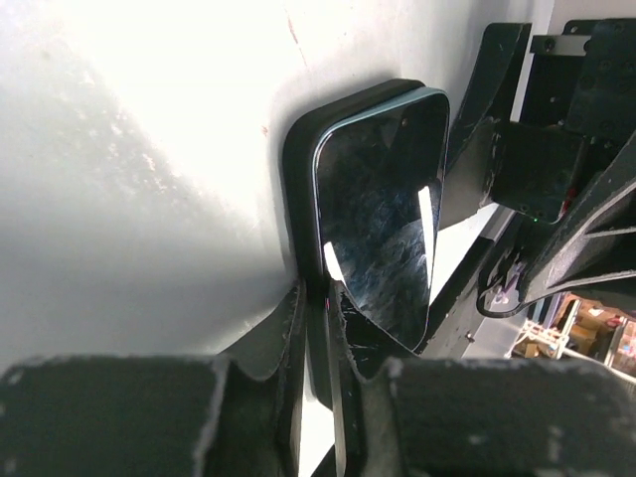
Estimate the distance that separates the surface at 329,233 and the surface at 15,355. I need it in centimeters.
8.8
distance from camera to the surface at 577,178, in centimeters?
20.3
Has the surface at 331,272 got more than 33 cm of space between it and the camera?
No.
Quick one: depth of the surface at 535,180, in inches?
8.5
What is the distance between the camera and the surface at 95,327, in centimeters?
9.2
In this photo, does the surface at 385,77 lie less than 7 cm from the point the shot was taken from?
No.
